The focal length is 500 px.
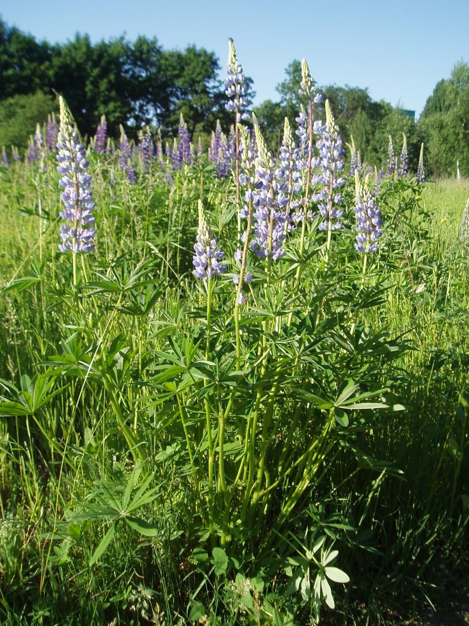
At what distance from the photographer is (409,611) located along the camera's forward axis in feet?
5.49

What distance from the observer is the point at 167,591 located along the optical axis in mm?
1557

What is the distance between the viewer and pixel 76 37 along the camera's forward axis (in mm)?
34094

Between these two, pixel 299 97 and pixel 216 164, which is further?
pixel 216 164

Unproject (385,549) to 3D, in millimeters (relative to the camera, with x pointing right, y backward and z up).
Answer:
(552, -1809, -862)

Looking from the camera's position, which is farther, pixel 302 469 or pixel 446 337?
pixel 446 337

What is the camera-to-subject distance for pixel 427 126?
23656 millimetres

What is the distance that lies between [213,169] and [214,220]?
2689 mm

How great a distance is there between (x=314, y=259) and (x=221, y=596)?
1.67m

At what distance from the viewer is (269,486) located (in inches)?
65.0

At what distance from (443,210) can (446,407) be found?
18.4 ft

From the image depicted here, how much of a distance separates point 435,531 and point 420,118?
93.9ft

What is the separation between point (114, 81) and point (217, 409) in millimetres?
37292

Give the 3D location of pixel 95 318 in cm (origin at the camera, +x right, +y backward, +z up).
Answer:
(-65, -232, -3)

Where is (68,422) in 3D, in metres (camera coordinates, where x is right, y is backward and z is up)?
(-0.75, -2.23, -0.50)

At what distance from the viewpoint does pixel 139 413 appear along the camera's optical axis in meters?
1.98

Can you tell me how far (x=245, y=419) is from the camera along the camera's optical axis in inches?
69.2

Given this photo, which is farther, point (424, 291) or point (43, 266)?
point (424, 291)

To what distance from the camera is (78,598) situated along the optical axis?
153cm

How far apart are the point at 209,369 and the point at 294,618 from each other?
82 cm

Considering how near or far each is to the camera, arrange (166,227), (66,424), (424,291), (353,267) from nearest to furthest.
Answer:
(66,424) < (353,267) < (424,291) < (166,227)

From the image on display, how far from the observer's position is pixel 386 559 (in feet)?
5.78

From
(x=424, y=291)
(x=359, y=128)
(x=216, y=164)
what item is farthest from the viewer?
(x=359, y=128)
